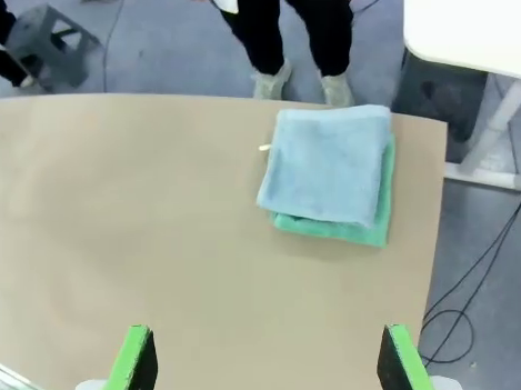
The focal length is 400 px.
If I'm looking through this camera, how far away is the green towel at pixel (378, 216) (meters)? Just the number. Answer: 0.559
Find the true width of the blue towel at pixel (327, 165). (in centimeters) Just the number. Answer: 16.9
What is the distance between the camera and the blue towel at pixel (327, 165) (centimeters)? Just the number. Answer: 58.3
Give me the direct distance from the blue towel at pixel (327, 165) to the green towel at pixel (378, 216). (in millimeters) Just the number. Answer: 106
